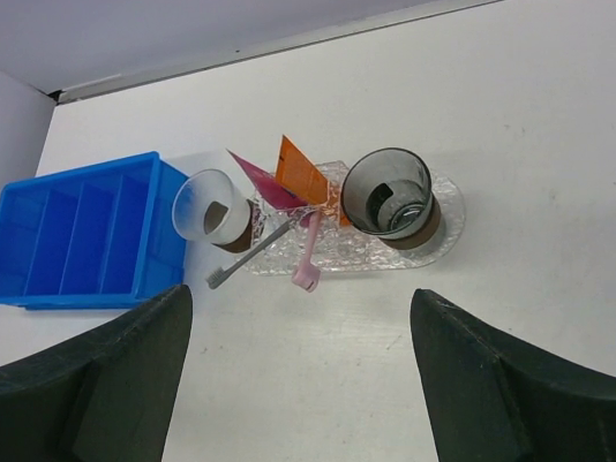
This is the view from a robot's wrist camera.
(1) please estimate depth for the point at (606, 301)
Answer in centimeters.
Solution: 39.4 centimeters
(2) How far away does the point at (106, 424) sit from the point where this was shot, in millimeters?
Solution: 85 millimeters
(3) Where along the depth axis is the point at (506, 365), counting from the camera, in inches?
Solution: 3.2 inches
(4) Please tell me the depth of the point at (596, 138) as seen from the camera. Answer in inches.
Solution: 17.3 inches
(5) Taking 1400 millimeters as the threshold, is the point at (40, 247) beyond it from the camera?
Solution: Nope
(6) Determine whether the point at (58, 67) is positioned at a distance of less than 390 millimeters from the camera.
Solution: Nope
